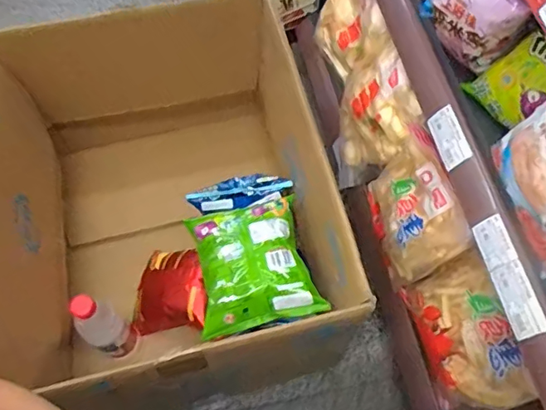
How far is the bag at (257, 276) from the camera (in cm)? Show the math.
Opposite edges: (201, 336), (330, 304)
Physical size ≈ 17.7 cm
Apparent size = √((330 − 201)² + (336 − 304)²) = 133 px
Focal length ≈ 530 px
Depth = focal length × physical size / apparent size = 530 × 17.7 / 133 = 70.5 cm
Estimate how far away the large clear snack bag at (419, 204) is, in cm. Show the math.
Opposite edges: (410, 125), (466, 249)
Physical size ≈ 19.3 cm
Apparent size = √((466 − 410)² + (249 − 125)²) = 136 px
Depth = focal length × physical size / apparent size = 530 × 19.3 / 136 = 75.2 cm
